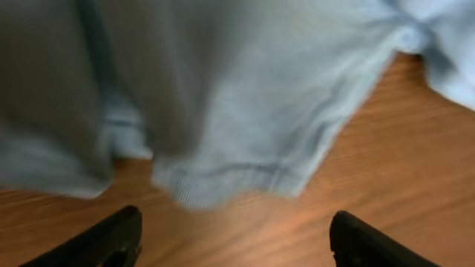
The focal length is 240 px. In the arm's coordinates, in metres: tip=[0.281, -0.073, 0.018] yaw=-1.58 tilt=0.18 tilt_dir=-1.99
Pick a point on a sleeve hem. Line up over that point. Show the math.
Sleeve hem: at (222, 178)
Where the gripper would land: (226, 171)
Gap right in the image ≈ -0.003 m
Gap up in the image ≈ -0.003 m
Image right, in the arm's axes = (cos(yaw), sin(yaw)) = (cos(-1.58), sin(-1.58)) = (-0.009, -1.000)
Image up, in the arm's axes = (-sin(yaw), cos(yaw)) = (1.000, -0.009)
Move = gap right × image right + gap up × image up = -0.003 × (-0.009, -1.000) + (-0.003) × (1.000, -0.009) = (-0.003, 0.003) m
Target = tip + move = (0.281, -0.073) + (-0.003, 0.003) = (0.278, -0.070) m
Length of the move = √((-0.003)² + 0.003²) = 0.004 m
Already lined up (within 0.02 m)? 0.004 < 0.02, so yes
